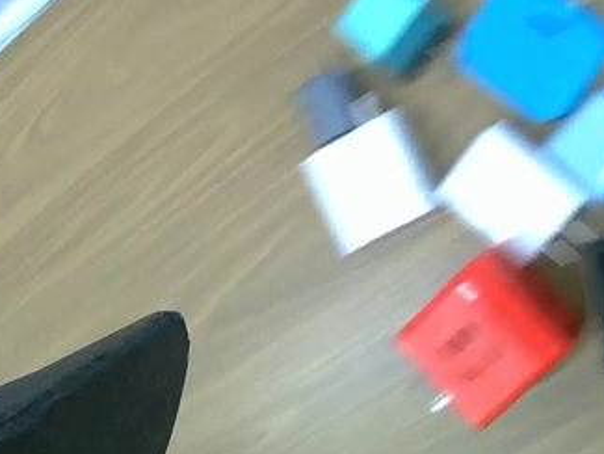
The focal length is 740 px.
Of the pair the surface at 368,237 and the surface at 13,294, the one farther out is the surface at 13,294.
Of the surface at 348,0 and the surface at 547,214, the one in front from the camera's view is the surface at 547,214.
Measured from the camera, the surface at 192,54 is 454 millimeters away.
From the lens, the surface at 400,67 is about 375 millimeters away.
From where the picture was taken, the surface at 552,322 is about 309 millimeters away.
